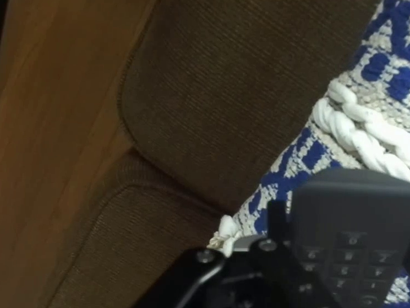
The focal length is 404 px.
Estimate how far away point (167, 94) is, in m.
0.38
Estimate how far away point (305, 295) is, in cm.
9.5
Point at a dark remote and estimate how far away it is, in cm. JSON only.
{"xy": [359, 208], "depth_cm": 13.3}
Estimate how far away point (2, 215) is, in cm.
105.6
